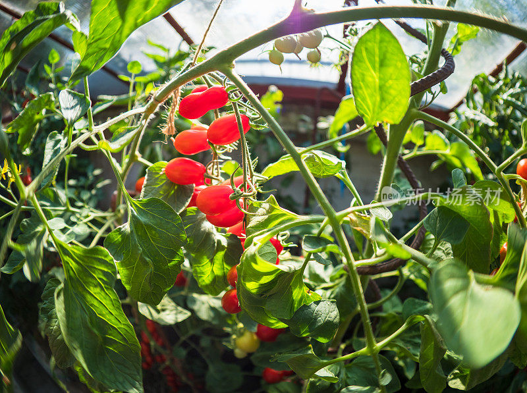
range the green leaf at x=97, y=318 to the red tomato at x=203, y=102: 19.3 centimeters.
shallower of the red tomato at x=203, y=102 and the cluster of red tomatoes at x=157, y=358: The red tomato.
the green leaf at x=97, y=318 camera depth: 39.2 centimeters.
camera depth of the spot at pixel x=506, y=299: 26.4 centimeters.
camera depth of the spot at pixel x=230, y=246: 46.7 centimeters.
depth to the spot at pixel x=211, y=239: 46.0 centimeters.
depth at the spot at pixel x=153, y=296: 41.4 centimeters.
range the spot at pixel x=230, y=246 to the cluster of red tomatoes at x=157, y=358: 38.1 centimeters.
